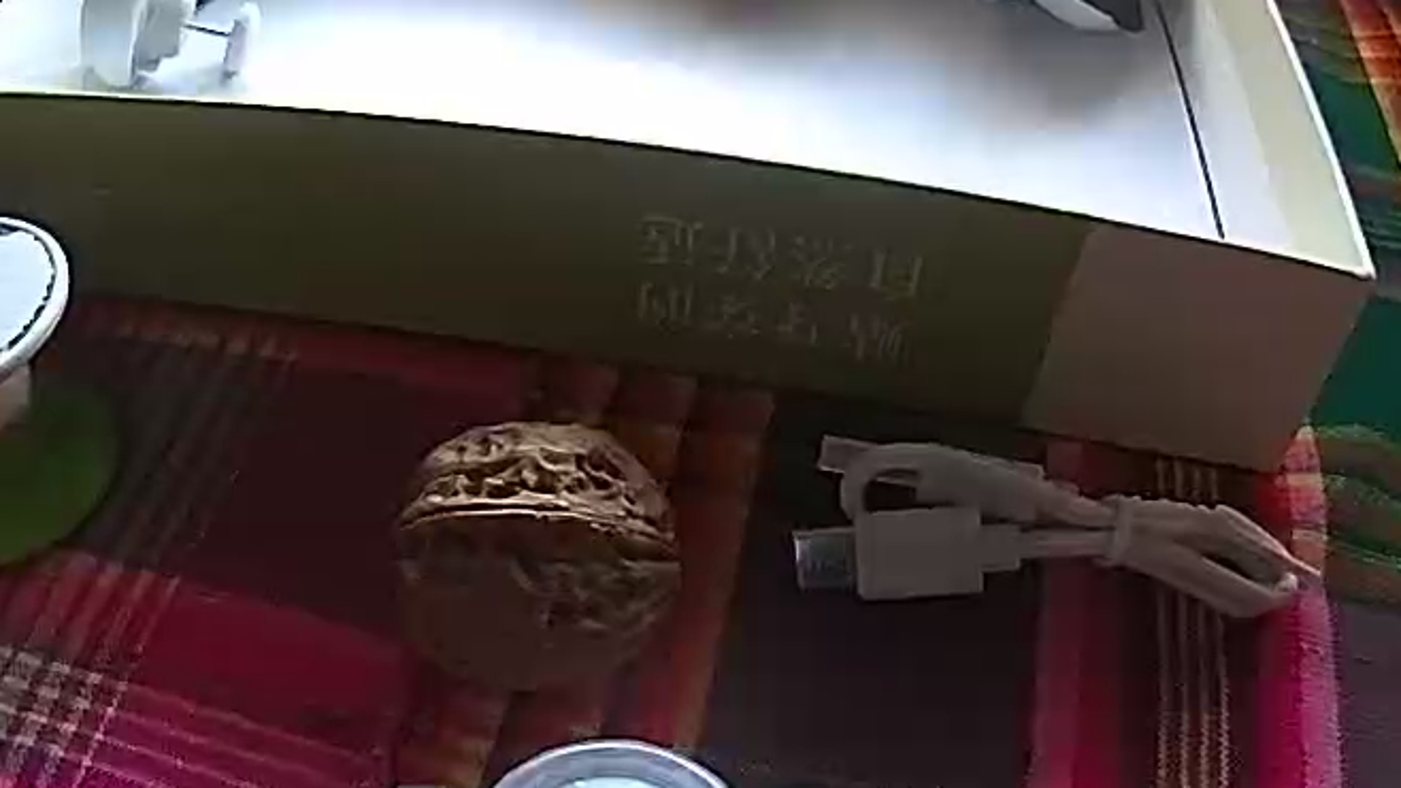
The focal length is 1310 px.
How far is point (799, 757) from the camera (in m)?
0.137
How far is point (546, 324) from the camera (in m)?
0.169
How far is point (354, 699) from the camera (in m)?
0.141
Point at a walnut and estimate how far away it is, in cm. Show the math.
Location: (526, 539)
Endpoints: (398, 568), (674, 542)
Span in pixels = √((674 - 398)² + (568 - 542)²) = 277 px
Physical span ≈ 2.8 cm
Depth = focal length × physical span / span in pixels = 1310 × 2.8 / 277 = 13.2 cm
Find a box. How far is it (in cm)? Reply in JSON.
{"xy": [1084, 269], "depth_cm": 14.1}
